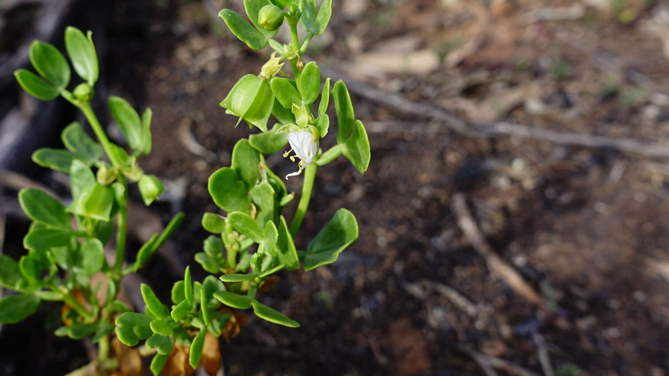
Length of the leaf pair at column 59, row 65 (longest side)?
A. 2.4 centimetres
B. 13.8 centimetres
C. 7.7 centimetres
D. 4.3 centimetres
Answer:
A. 2.4 centimetres
